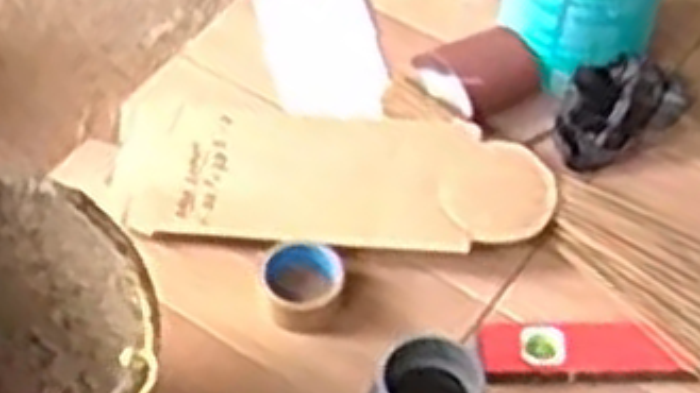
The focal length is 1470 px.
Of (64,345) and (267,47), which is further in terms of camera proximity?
(267,47)

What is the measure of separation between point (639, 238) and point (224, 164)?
435 millimetres

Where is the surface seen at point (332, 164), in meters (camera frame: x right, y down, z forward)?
(-0.018, -0.034, 1.570)

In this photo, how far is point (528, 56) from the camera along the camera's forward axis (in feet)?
5.511

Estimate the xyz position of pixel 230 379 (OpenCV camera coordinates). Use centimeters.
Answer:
(-11.8, 18.1, 145.0)

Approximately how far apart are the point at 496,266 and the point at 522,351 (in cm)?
10.7

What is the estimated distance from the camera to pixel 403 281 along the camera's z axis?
154.4 centimetres

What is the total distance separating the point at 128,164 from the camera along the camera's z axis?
62.44 inches

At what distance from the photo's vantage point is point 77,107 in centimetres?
167.2

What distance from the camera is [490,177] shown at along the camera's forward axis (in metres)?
1.558

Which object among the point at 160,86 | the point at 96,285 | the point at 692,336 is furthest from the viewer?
the point at 160,86

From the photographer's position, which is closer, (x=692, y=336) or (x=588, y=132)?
(x=692, y=336)

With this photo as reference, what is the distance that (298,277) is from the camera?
151.2cm

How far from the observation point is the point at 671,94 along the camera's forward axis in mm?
1680

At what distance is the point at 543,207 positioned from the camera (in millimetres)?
1559

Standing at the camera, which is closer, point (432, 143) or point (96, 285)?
point (96, 285)

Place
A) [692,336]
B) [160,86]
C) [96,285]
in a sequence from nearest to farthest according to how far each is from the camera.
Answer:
1. [96,285]
2. [692,336]
3. [160,86]

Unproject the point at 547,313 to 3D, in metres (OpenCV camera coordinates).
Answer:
(0.201, 0.120, 1.528)

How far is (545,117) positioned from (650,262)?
21.5cm

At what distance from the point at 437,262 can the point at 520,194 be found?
0.370 feet

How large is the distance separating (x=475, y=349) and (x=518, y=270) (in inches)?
4.20

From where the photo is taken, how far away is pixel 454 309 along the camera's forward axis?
1.557m

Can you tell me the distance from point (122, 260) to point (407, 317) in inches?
15.86
